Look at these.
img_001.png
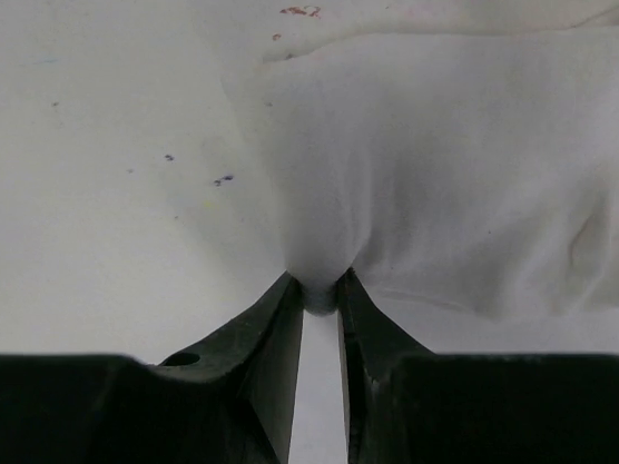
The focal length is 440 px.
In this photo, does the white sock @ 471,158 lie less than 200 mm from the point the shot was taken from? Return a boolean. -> true
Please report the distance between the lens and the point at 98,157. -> 126 mm
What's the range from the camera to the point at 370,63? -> 105 mm
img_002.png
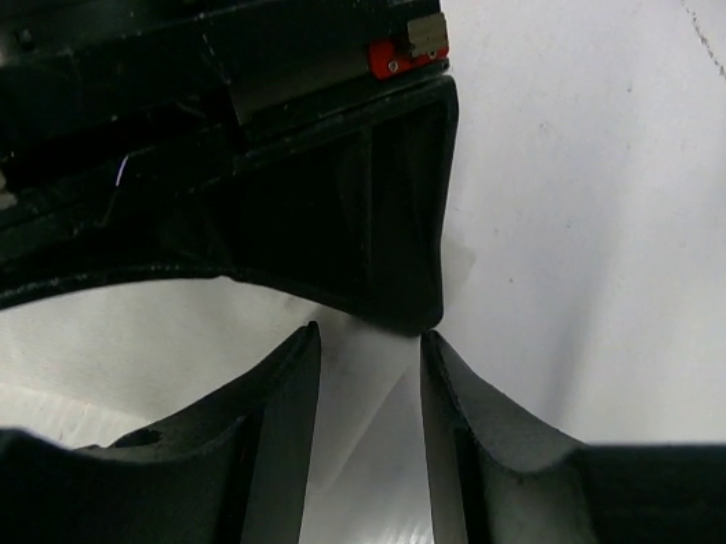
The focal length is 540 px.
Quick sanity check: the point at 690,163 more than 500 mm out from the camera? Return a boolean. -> false
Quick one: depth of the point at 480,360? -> 186 mm
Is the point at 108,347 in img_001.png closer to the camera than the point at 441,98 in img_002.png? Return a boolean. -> false
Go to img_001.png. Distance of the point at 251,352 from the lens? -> 80 mm
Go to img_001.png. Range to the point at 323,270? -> 149 mm
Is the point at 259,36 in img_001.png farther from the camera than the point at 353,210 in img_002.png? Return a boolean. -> false
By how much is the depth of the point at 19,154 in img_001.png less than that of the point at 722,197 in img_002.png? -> 79 mm
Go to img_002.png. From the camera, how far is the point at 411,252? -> 149 mm
